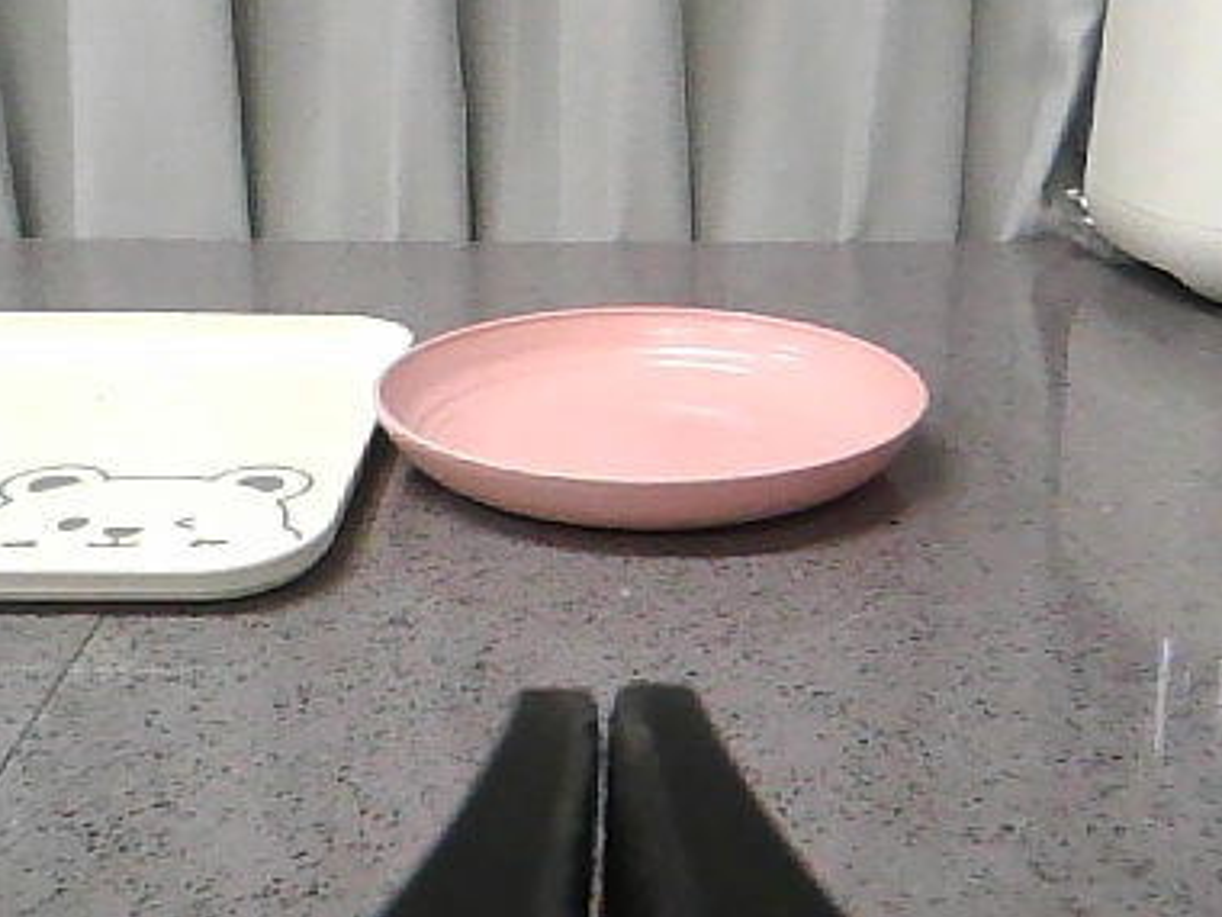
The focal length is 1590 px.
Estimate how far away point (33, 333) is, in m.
0.692
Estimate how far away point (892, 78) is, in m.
0.897
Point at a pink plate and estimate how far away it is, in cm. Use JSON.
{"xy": [596, 416], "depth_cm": 60.4}
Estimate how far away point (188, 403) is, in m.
0.613
